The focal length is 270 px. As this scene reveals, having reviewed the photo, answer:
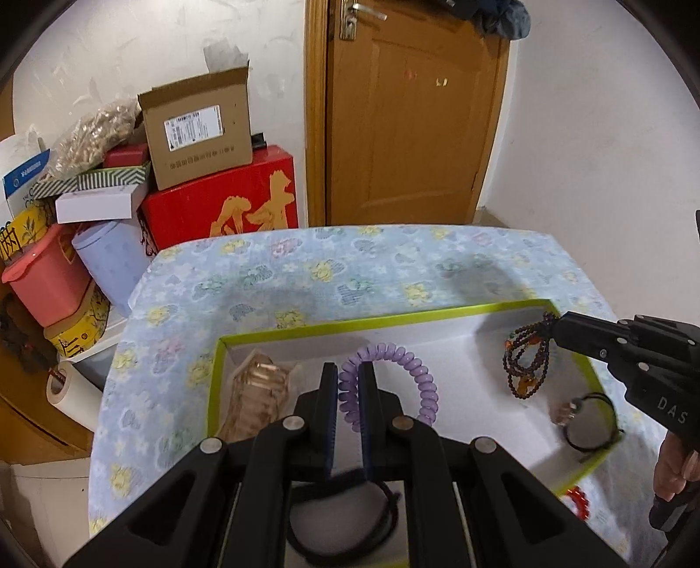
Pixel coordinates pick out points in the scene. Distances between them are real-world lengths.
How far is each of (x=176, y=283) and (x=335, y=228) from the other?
190mm

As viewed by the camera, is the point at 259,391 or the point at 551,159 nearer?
the point at 259,391

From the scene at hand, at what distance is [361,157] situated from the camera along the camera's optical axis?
0.831 metres

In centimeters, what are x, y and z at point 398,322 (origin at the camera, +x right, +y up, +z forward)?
(3.4, -2.6, 18.2)

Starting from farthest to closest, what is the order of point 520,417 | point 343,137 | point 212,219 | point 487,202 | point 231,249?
point 487,202 → point 343,137 → point 212,219 → point 231,249 → point 520,417

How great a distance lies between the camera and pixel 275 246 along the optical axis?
0.937 ft

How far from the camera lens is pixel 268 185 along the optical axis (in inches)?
24.78

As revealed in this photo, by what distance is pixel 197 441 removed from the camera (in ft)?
0.438

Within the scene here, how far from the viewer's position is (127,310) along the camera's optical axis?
1.653 ft

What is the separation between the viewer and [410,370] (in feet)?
0.436

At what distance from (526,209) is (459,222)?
0.383 metres

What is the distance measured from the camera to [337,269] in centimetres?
26.3

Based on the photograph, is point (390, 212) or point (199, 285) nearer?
point (199, 285)

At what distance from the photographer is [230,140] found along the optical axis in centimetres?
51.3

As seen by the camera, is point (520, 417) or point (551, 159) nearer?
point (520, 417)

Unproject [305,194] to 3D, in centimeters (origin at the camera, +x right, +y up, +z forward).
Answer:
(-14.9, 30.8, 87.6)

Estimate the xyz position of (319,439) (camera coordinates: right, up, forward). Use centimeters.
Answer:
(-0.9, -4.7, 7.1)

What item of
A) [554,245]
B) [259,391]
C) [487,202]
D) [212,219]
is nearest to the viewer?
[259,391]

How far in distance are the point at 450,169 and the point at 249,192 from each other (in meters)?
0.856

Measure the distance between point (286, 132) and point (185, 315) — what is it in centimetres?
69.0

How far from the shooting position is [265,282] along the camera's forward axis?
0.246m

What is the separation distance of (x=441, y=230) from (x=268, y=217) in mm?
507

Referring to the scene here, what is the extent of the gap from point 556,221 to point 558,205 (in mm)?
81
